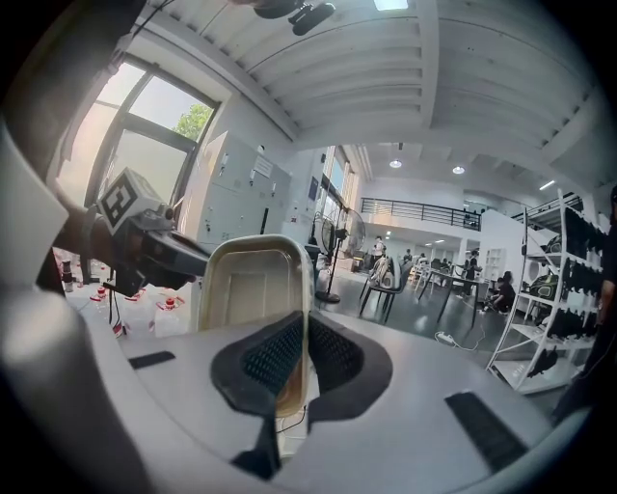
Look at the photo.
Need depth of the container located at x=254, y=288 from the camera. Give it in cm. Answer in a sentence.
The camera is 13.3 cm from the container located at x=254, y=288.
